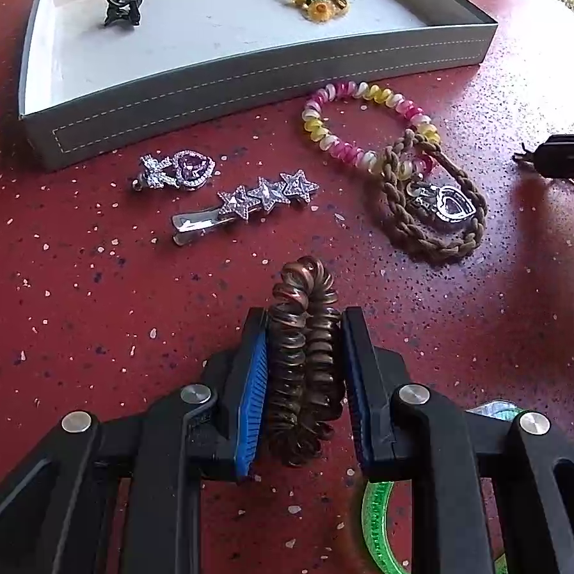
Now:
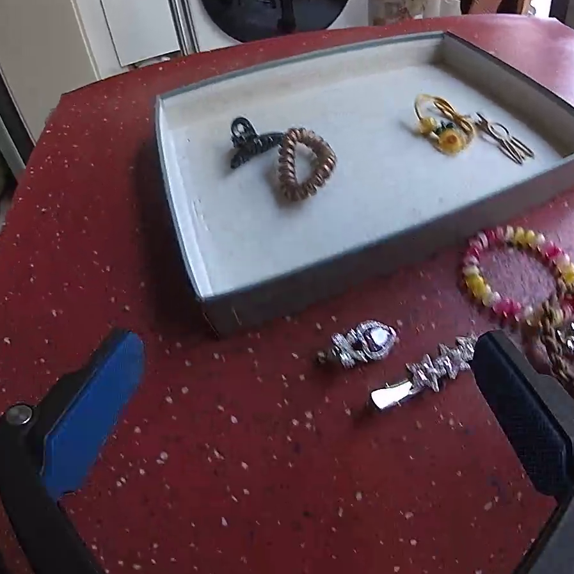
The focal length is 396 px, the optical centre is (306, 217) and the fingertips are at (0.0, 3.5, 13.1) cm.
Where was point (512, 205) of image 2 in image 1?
[366, 60]
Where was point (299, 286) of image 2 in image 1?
[119, 108]
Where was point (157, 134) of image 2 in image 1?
out of view
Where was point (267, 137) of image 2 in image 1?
[134, 1]
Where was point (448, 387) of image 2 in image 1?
[265, 222]
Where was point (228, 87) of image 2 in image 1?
out of view
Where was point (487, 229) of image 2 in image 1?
[337, 81]
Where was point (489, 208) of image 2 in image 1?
[336, 56]
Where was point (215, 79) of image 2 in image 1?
out of view
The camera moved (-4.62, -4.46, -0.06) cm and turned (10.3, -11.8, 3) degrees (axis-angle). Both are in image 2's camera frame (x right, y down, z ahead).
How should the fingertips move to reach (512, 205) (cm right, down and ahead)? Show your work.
Match in image 1: (366, 60)
Lens distortion: too large to triangulate
Estimated depth ≈ 20.5 cm
Right of the camera ≈ 11.8 cm
Down from the camera ≈ -0.7 cm
From the fingertips = (right, down, depth) - fingertips = (11.8, -0.7, 20.5) - (0.0, 3.5, 13.1) = (11.8, -4.2, 7.4) cm
Would the fingertips close on that exact spot? no
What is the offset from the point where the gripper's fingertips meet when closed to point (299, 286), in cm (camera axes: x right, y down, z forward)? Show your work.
Match in image 1: (119, 108)
Lens distortion: too large to triangulate
Estimated depth ≈ 17.4 cm
Right of the camera = (x - centre x) · depth / focal length = (299 - 306) · 17.4 / 396 = -0.3 cm
Down from the camera = (y - centre y) · depth / focal length = (286 - 217) · 17.4 / 396 = 3.0 cm
From the fingertips = (right, down, depth) - fingertips = (-0.3, 3.0, 17.4) - (0.0, 3.5, 13.1) = (-0.3, -0.5, 4.3) cm
Would the fingertips close on that exact spot? no
